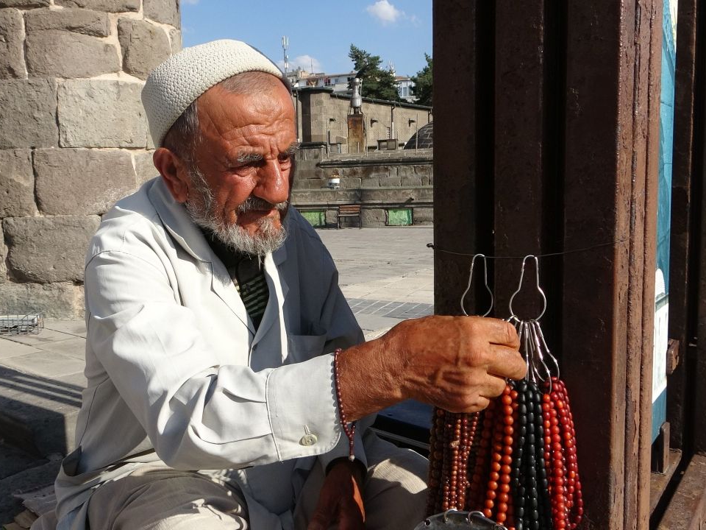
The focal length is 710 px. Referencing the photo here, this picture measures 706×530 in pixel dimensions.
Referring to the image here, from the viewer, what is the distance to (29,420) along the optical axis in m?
3.10

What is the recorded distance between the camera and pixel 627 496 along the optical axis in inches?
54.2

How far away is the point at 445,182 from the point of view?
4.52ft

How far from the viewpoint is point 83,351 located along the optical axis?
4.28 m

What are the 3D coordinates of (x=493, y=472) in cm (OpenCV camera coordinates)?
(25, 36, 126)

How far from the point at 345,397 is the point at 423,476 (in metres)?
0.71

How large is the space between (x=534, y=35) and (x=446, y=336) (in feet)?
1.75

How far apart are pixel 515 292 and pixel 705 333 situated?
1.46 m

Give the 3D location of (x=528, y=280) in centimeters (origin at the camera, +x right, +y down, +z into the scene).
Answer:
(32, 3, 130)

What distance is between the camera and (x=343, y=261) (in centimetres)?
1101

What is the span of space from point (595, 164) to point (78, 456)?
4.62 feet

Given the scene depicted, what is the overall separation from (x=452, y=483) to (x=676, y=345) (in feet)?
4.22

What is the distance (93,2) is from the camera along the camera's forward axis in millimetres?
5141

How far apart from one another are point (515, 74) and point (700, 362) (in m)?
1.65

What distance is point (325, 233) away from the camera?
687 inches

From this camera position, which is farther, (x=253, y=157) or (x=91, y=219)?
(x=91, y=219)

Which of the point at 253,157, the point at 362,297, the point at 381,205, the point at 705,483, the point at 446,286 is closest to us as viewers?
the point at 446,286

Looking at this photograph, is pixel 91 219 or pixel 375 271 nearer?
pixel 91 219

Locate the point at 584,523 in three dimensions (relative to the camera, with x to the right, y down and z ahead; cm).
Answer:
(43, 48, 135)

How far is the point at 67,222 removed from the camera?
525 centimetres

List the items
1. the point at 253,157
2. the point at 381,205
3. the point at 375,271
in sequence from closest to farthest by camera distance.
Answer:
the point at 253,157, the point at 375,271, the point at 381,205

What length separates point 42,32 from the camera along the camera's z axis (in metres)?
5.05
